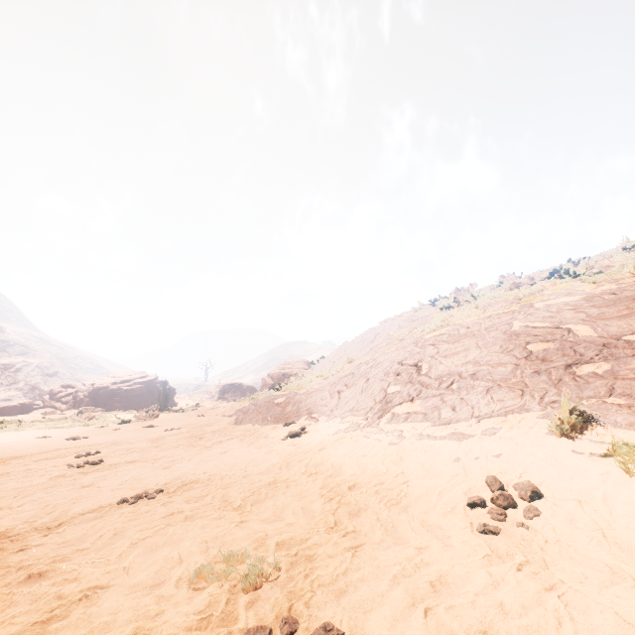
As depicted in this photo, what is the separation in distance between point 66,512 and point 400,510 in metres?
4.17

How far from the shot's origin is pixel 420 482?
382cm

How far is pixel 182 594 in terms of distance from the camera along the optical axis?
2246 mm

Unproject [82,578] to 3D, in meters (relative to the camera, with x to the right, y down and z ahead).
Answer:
(-1.84, 2.05, 2.49)

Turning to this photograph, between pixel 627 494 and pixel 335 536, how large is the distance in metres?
2.55

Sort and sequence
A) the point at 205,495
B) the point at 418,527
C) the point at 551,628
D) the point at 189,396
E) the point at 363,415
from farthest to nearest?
the point at 189,396, the point at 363,415, the point at 205,495, the point at 418,527, the point at 551,628

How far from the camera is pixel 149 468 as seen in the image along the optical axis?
250 inches

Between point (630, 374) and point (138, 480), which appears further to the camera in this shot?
point (138, 480)

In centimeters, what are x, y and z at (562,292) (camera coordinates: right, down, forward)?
(642, -66, 834)

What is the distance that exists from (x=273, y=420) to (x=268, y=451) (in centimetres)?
437

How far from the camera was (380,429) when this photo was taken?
6031 millimetres

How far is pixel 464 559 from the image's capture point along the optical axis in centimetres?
241

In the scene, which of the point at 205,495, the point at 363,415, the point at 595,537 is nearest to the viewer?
the point at 595,537

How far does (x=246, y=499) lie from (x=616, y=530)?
3.79 metres

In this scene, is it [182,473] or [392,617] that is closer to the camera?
[392,617]

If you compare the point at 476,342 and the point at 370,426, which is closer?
the point at 370,426

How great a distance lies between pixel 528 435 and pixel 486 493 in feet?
4.74

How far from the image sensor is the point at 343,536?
2959mm

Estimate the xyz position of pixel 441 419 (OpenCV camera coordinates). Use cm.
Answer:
(215, 177, 552)

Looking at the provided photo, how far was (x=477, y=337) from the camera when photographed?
25.2 ft

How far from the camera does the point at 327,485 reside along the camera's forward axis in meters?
4.35

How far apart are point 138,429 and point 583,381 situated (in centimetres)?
1449

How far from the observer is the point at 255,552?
9.26 feet
